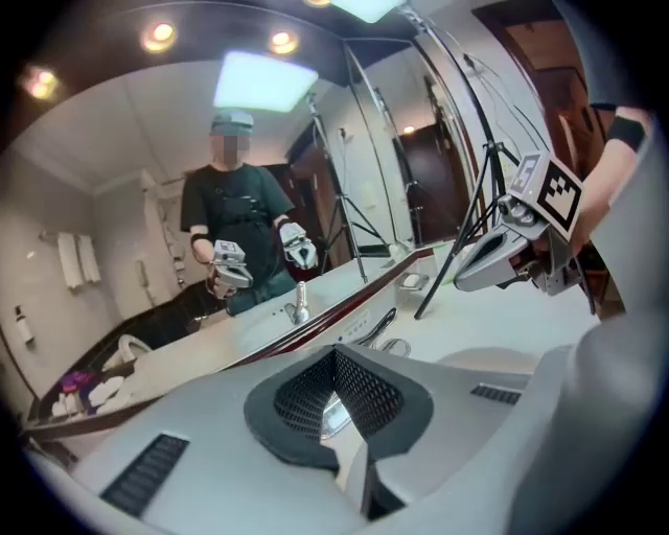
> Which is the more faraway one, the surface at (243, 277) or the surface at (326, 287)? Reply in plain English.
That's the surface at (326, 287).
> Please estimate how far the surface at (359, 367) lies from the surface at (297, 153). Reply in plain English.
Close to 1992 millimetres.
> what is distance between the surface at (398, 252) and the surface at (387, 216)
Reply in plain English.
That's roughly 255 millimetres.
> How much more distant than the surface at (359, 367) is the surface at (398, 252)? Reply in plain English.
Roughly 711 millimetres.
> Distance from the surface at (243, 277) to the surface at (216, 285)? Reply in plain English.
approx 91 millimetres
> Compute the depth of the surface at (216, 285) in camera coordinates. Reply in plain English.
Approximately 383 millimetres.
